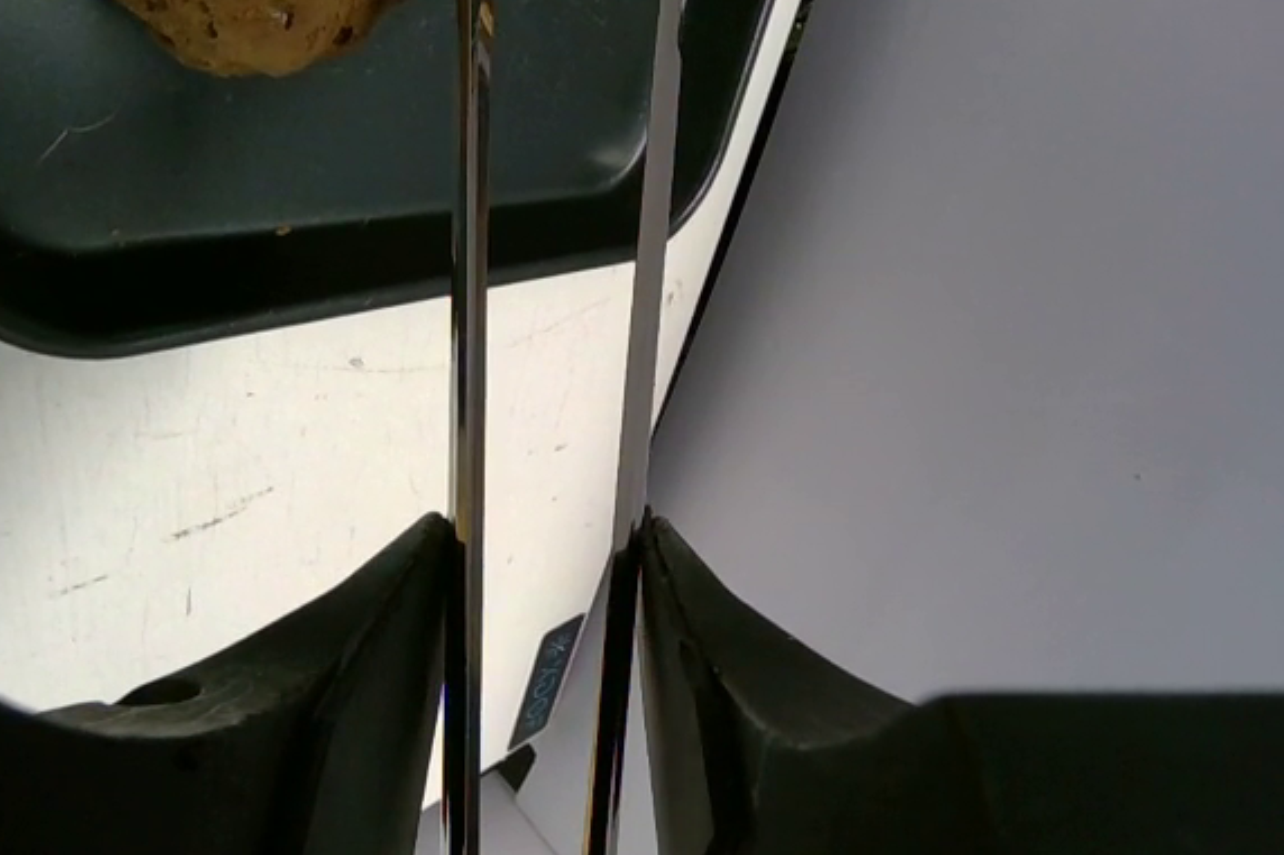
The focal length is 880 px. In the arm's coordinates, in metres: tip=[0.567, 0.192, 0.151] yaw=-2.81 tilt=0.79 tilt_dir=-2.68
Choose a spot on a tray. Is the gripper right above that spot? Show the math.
Tray: pixel (97, 200)
Spot straight below the gripper: (190, 233)
Gap right in the picture ≈ -0.016 m
Gap up in the picture ≈ 0.015 m
Picture right, in the arm's axes = (cos(yaw), sin(yaw)) = (cos(-2.81), sin(-2.81)) = (-0.946, -0.326)
Picture up, in the arm's axes = (-sin(yaw), cos(yaw)) = (0.326, -0.946)
Move = gap right * picture right + gap up * picture up = -0.016 * (-0.946, -0.326) + 0.015 * (0.326, -0.946) = (0.020, -0.009) m
Goal = tip + move = (0.567, 0.192) + (0.020, -0.009) = (0.587, 0.183) m
Distance to move = sqrt(0.020^2 + (-0.009)^2) = 0.022 m
Lined up (within 0.02 m)? 0.022 >= 0.02, so no
